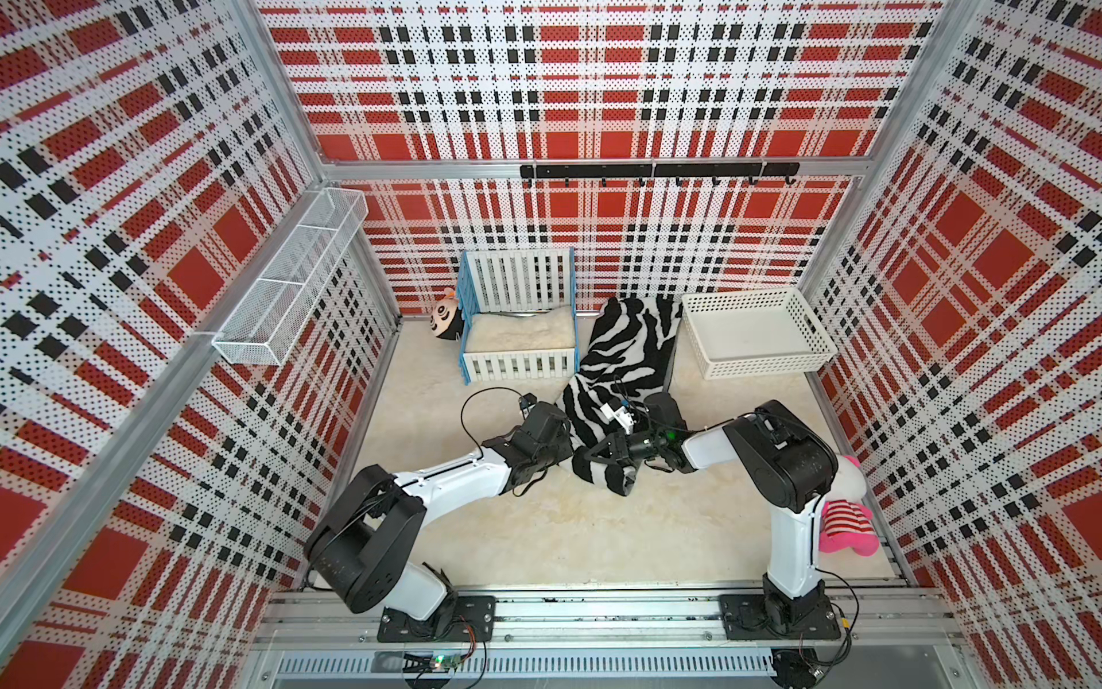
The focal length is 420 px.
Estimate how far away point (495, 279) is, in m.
1.162
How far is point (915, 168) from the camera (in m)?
0.824
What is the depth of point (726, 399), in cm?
107.1
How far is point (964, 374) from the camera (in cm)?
72.2
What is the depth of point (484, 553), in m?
0.834
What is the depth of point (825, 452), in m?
0.549
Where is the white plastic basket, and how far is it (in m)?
(790, 341), 1.182 m
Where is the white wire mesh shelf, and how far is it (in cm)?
(299, 282), 70.9 cm
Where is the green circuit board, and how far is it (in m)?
(413, 662), 0.735 m
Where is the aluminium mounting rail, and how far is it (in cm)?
(538, 638), 74.3 cm
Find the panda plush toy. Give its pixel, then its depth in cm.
(446, 320), 111.3 cm
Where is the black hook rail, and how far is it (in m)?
(755, 171), 0.905 m
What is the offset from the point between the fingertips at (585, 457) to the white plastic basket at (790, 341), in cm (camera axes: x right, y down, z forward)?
58.2, -26.0, 27.4
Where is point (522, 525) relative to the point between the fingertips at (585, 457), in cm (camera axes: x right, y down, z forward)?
-13.1, 12.8, -4.8
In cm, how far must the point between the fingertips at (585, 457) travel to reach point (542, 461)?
19.7
